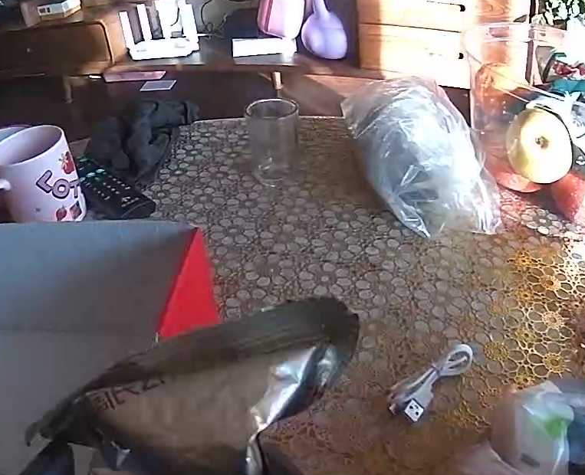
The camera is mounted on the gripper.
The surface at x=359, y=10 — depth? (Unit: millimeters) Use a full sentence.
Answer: From the lens, the surface at x=359, y=10 is about 1609 mm away.
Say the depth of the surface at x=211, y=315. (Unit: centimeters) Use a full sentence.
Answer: The surface at x=211, y=315 appears at a camera distance of 38.7 cm.
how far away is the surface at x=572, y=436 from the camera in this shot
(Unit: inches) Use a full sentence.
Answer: The surface at x=572, y=436 lies at roughly 12.3 in from the camera.
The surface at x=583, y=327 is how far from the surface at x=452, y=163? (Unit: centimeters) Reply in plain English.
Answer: Straight-line distance, the surface at x=452, y=163 to the surface at x=583, y=327: 18.3 cm.
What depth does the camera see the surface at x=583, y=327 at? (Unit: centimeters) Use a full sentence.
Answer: The distance from the camera to the surface at x=583, y=327 is 43.3 cm.
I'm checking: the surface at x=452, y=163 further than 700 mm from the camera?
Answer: No.
